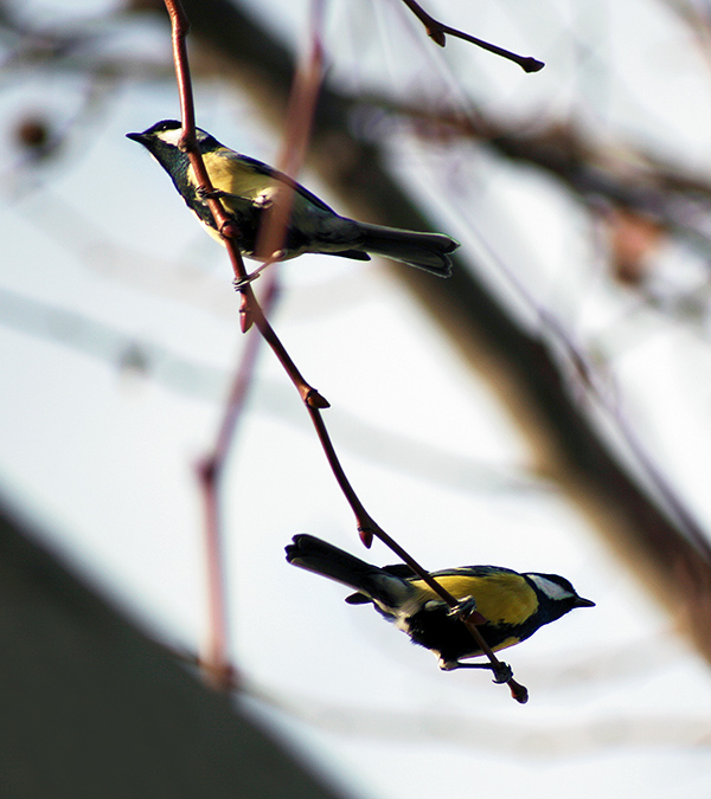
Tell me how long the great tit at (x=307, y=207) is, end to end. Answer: Probably 13.6 cm.
